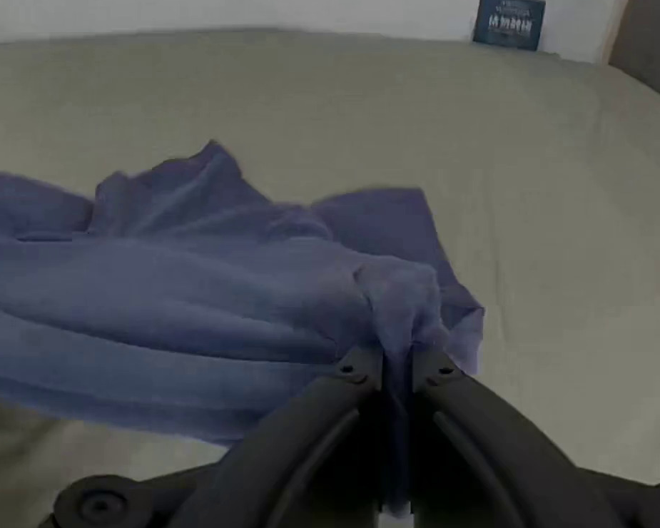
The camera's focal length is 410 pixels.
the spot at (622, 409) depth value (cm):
24.9
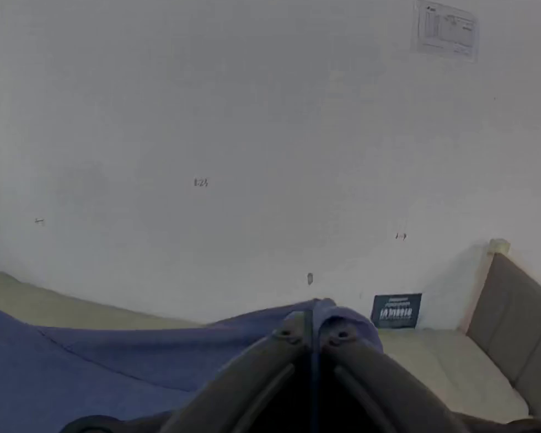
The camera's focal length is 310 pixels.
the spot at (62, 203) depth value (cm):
94.3
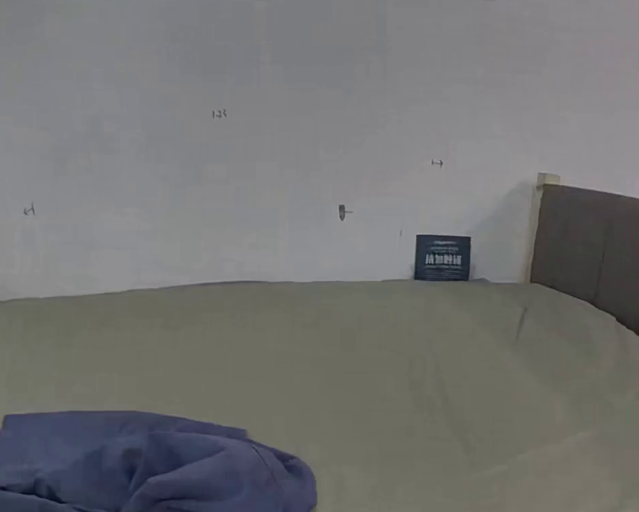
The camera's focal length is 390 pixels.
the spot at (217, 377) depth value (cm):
53.0
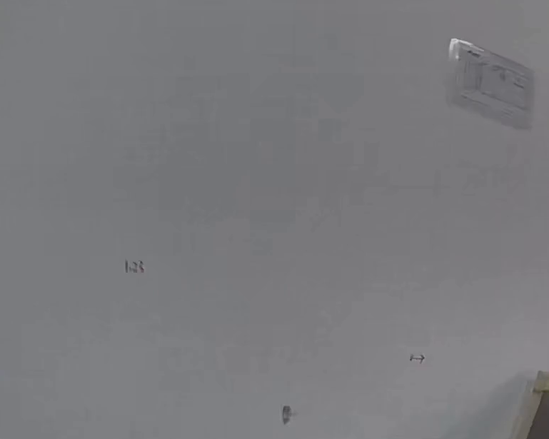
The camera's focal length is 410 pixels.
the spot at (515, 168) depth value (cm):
80.2
